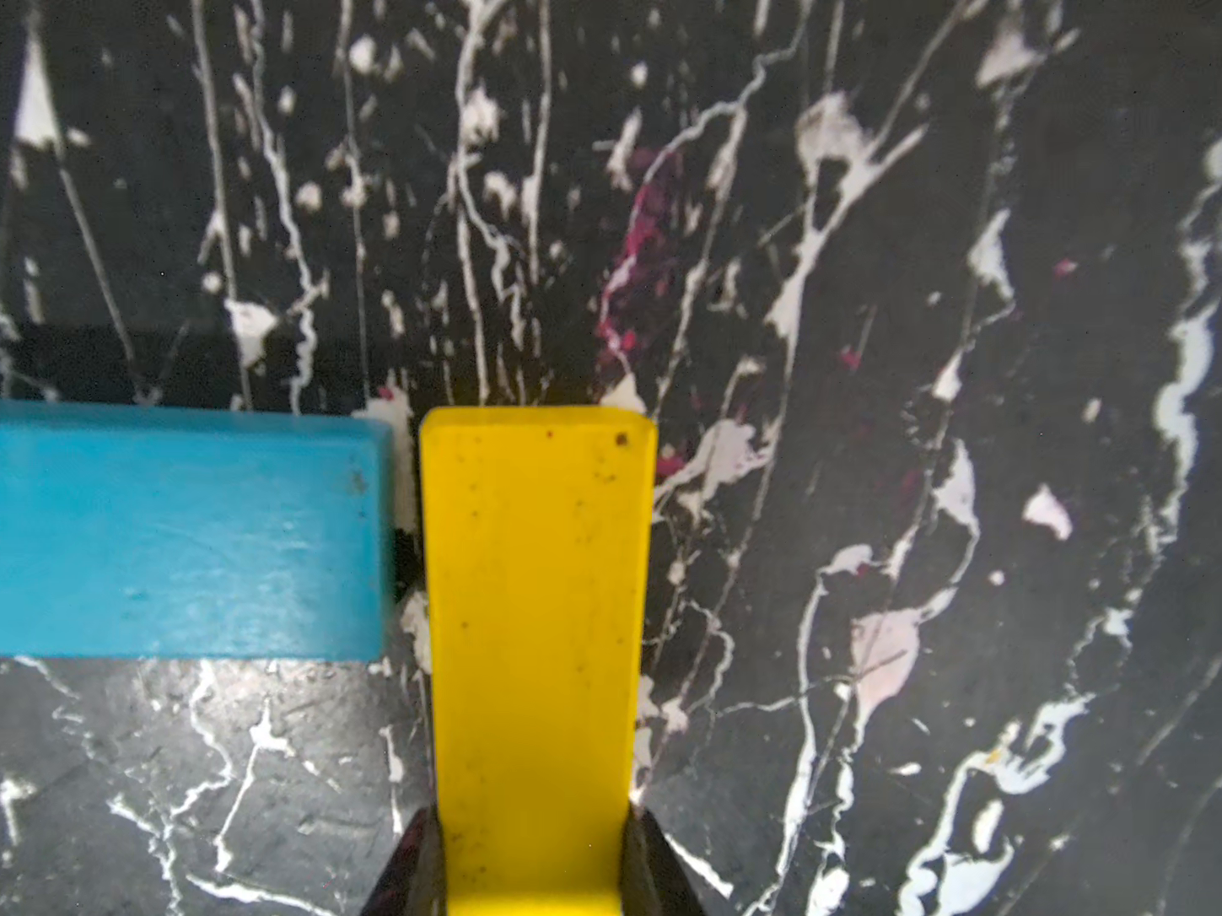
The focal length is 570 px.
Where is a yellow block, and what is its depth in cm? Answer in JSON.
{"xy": [539, 479], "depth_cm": 7.0}
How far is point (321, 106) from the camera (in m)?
0.071
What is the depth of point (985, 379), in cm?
9.0
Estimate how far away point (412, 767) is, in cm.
10.0
